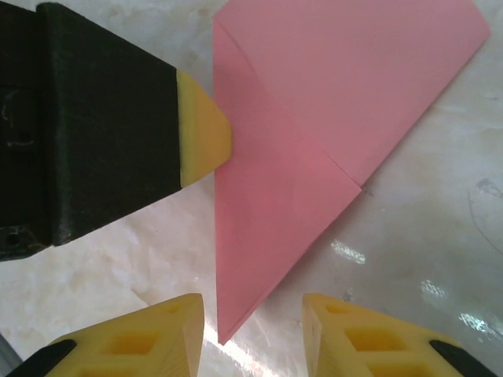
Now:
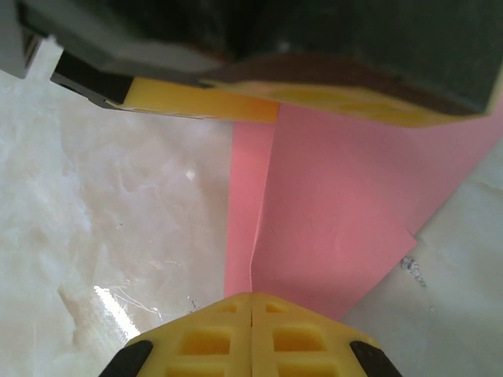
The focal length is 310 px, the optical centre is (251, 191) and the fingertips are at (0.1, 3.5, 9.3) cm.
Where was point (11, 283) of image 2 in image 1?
[100, 295]
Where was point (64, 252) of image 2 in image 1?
[126, 262]
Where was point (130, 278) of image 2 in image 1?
[174, 264]
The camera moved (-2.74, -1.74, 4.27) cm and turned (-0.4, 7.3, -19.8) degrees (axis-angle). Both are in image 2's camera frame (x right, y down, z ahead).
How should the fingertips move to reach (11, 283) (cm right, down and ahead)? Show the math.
Same point in image 1: (100, 295)
Lens distortion: small
Without the rotation = (100, 295) rotated by (0.4, -7.3, 19.8) degrees = (20, 232)
Disparity in y = 232 - 283 = -51 px
Pixels from centre = 232 - 191 = 41 px
Depth = (focal length * move down - pixels from centre * move ahead) / disparity = (310 * (-1.74) - 41 * 4.27) / (-51) = (-539.4 - 175.07) / (-51) = -714.47 / (-51) = 14.0 cm
Right of the camera ≈ -11.0 cm
Down from the camera ≈ 4.2 cm
Offset = (right, down, depth) - fingertips = (-11.0, 4.2, 14.0) - (0.1, 3.5, 9.3) = (-11.1, 0.7, 4.7) cm
Between the fingers? no
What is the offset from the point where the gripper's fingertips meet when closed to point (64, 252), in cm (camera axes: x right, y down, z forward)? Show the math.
Same point in image 1: (126, 262)
Lens distortion: small
Without the rotation = (126, 262) rotated by (0.4, -7.3, 19.8) degrees = (60, 208)
Disparity in y = 208 - 252 = -44 px
Pixels from centre = 208 - 191 = 17 px
Depth = (focal length * move down - pixels from centre * move ahead) / disparity = (310 * (-1.74) - 17 * 4.27) / (-44) = (-539.4 - 72.59) / (-44) = -611.99 / (-44) = 13.9 cm
Right of the camera = (x - centre x) * depth / focal length = (64 - 251) * 13.9 / 310 = -8.4 cm
Down from the camera = (y - centre y) * depth / focal length = (252 - 191) * 13.9 / 310 = 2.7 cm
Offset = (right, down, depth) - fingertips = (-8.4, 2.7, 13.9) - (0.1, 3.5, 9.3) = (-8.5, -0.8, 4.6) cm
Between the fingers? no
